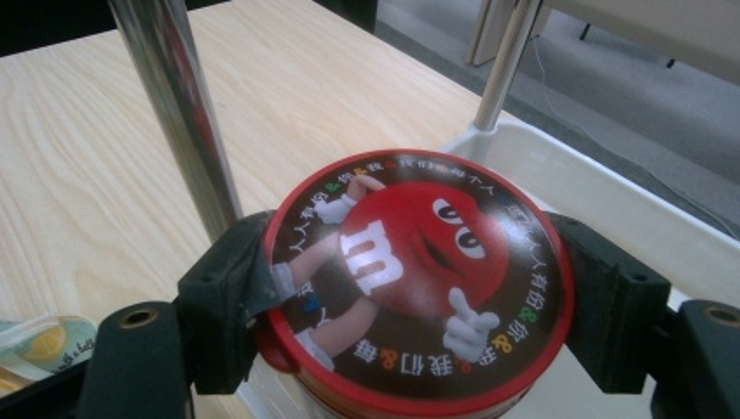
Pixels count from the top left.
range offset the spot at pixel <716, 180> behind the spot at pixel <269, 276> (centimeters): 122.1
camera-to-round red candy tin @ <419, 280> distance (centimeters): 7.5
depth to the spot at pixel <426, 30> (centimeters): 182.7
